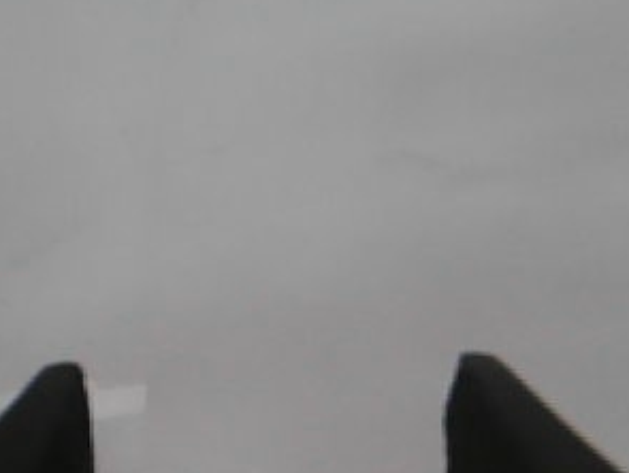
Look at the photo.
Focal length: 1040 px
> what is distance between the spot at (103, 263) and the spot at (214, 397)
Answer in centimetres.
5.1 cm
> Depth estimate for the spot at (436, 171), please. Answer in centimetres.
25.8 cm
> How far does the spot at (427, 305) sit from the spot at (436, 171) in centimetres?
3.3 cm
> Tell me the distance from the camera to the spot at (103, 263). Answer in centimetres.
30.0 cm
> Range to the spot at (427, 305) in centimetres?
26.1 cm
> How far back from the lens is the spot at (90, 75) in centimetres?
29.8 cm
